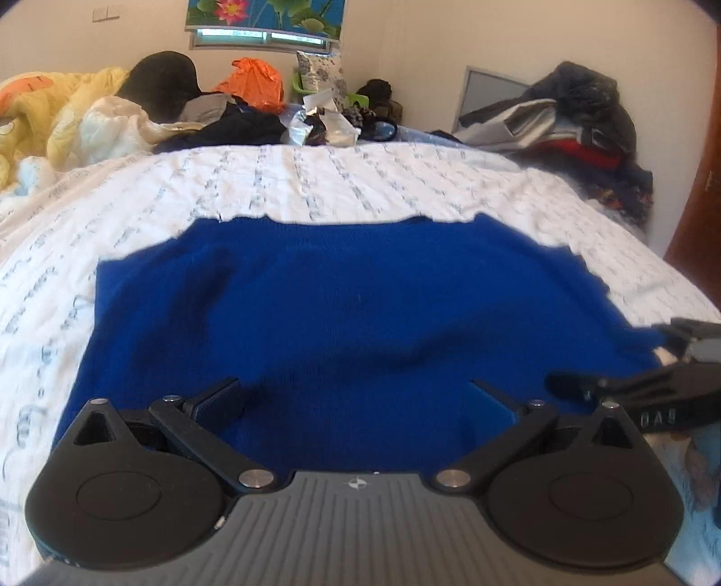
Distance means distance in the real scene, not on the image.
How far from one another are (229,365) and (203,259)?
0.10 m

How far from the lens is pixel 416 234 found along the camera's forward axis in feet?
1.03

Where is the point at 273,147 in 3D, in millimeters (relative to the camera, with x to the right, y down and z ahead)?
(-160, -303, 597)

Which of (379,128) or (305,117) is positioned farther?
(379,128)

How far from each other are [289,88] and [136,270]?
8.070ft

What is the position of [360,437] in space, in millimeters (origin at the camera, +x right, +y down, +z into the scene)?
(2, 62, 144)

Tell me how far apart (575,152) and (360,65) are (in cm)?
196.9

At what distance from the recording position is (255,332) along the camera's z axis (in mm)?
183

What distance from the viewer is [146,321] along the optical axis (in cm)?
16.1

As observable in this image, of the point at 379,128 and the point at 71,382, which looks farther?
the point at 379,128

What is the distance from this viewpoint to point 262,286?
0.22 meters

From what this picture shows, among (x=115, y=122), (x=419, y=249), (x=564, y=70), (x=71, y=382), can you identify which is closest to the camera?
(x=71, y=382)

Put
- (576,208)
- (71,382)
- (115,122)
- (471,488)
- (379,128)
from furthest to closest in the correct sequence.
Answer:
(379,128)
(576,208)
(115,122)
(71,382)
(471,488)

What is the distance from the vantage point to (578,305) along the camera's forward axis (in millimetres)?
259

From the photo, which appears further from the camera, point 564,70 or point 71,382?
point 564,70

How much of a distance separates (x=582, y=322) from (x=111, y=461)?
0.31 meters

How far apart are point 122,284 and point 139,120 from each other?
2.027ft

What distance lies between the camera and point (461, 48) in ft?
6.27

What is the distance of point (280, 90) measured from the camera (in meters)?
1.26

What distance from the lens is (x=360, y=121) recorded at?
0.92 metres

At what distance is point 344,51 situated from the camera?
218.9cm

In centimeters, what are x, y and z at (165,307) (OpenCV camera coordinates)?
(-11.0, 0.3, 17.3)

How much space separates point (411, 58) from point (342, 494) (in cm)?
307.7
